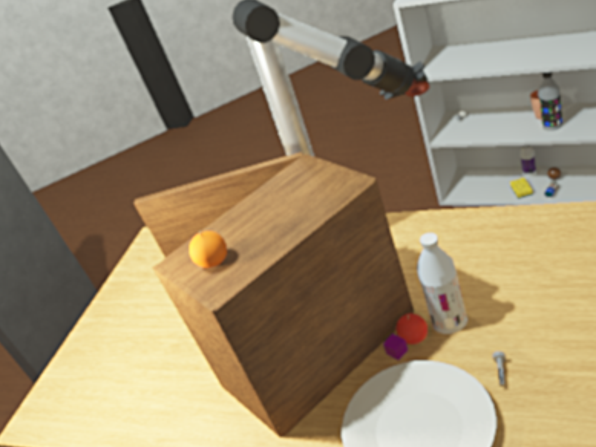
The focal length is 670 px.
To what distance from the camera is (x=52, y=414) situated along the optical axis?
146.9 centimetres

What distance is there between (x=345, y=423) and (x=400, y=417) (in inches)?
3.84

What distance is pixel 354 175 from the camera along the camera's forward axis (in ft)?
3.993

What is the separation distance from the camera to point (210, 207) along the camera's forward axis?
140.0 cm

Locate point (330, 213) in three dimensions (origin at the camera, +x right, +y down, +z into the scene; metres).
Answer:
(0.055, -0.017, 1.149)

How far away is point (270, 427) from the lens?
1.244 metres

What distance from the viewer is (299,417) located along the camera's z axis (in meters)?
1.247

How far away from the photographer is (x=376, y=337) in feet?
4.336

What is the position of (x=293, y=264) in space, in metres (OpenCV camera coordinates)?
(-0.008, 0.068, 1.118)

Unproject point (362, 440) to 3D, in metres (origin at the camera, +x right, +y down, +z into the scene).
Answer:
(0.111, 0.375, 1.167)

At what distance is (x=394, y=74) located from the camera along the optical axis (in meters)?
1.383

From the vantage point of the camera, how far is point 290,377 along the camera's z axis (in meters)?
1.198

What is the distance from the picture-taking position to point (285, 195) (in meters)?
1.236
